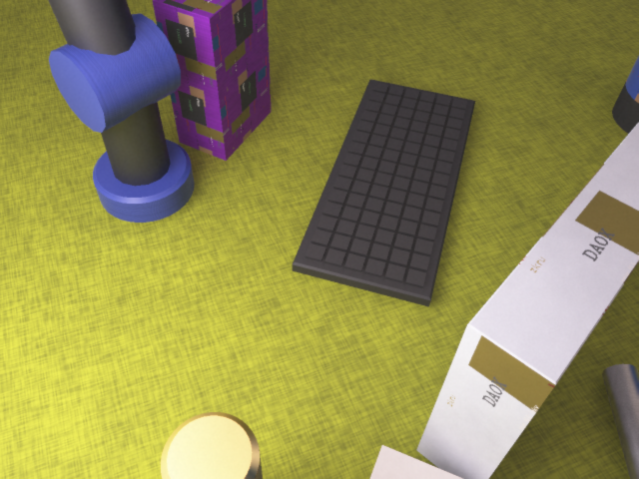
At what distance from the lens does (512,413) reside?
1.146 ft

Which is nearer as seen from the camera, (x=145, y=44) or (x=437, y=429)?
(x=437, y=429)

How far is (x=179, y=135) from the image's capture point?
0.674 metres

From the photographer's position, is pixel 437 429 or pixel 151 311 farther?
pixel 151 311

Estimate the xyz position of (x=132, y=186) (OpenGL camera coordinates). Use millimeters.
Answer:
(-181, 52, -590)

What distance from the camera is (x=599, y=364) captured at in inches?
20.48

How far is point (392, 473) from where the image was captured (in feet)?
1.373

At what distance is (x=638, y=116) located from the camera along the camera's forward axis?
69.7 centimetres

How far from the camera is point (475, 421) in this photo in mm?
383

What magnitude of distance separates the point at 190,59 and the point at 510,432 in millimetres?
432

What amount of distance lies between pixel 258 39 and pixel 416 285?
0.300 m

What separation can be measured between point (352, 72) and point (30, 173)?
39.9cm

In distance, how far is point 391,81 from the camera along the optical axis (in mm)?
769

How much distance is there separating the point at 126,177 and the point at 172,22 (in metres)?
0.150

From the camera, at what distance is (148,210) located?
59.0 centimetres

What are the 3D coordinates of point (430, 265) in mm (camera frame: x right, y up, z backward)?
(103, -24, -565)

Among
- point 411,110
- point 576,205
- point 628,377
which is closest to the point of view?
point 576,205

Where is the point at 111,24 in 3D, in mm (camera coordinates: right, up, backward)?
(-163, 168, -477)

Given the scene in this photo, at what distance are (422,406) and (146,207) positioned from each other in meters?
0.314

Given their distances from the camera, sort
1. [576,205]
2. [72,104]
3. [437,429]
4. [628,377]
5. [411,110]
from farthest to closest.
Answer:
[411,110] → [72,104] → [628,377] → [437,429] → [576,205]

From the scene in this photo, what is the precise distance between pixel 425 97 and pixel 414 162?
115 mm

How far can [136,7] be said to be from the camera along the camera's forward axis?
2.829ft
